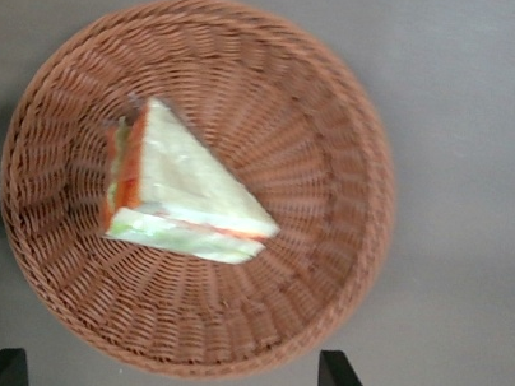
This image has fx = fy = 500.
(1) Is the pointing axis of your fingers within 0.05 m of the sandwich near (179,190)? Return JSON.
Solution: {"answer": true}
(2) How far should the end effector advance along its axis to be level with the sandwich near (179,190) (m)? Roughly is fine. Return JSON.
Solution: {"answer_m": 0.16}
